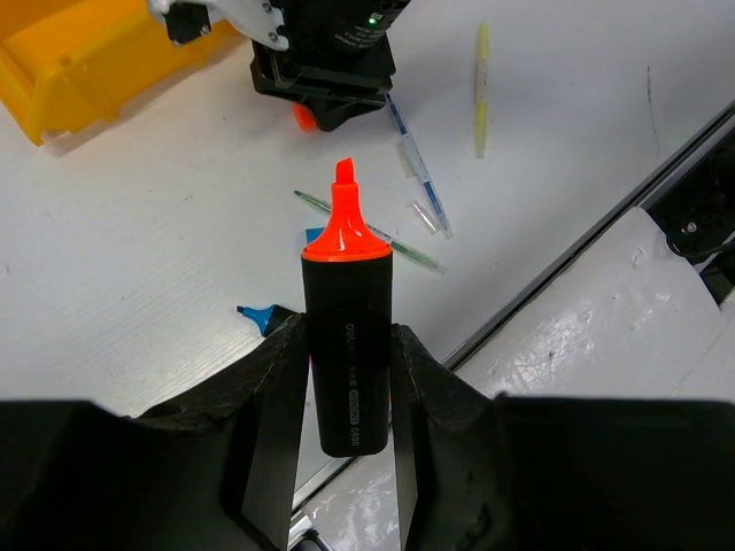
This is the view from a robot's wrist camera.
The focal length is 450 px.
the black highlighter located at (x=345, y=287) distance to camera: 12.9 cm
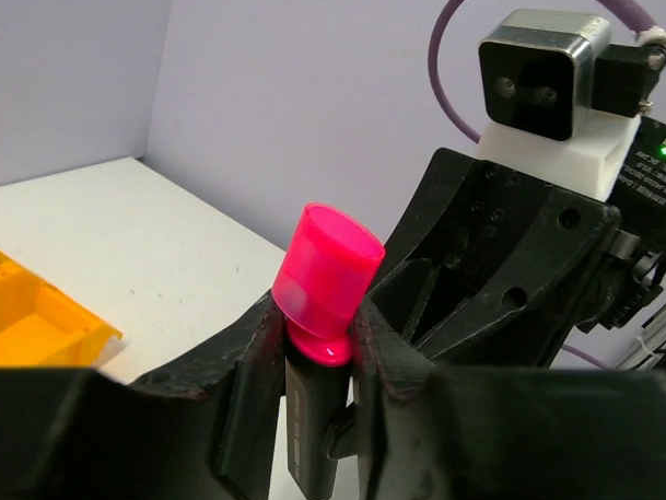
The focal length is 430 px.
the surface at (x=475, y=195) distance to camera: 18.7 cm
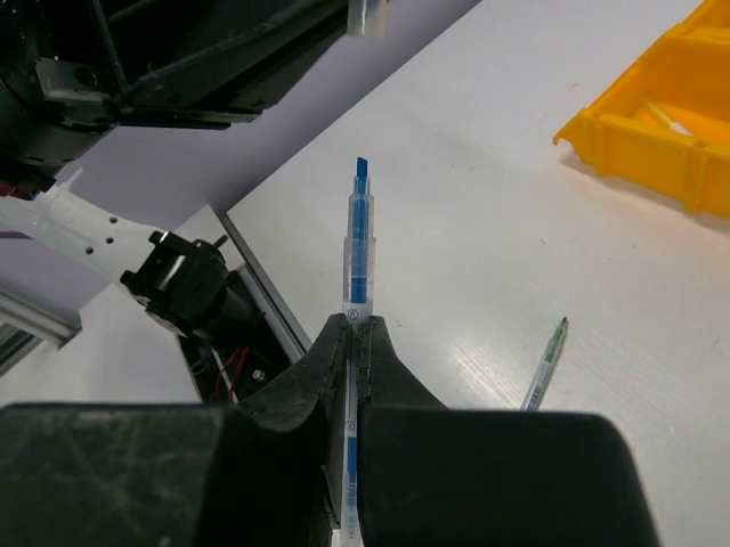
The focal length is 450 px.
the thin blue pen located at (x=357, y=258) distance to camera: 13.9 cm
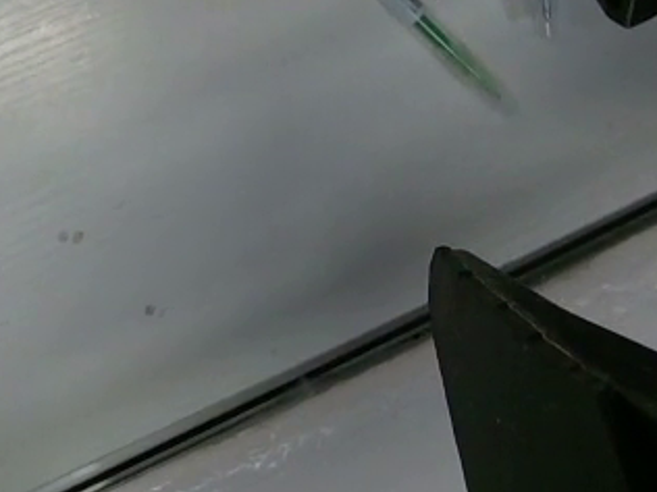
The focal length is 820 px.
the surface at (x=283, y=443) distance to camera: 32.4 cm
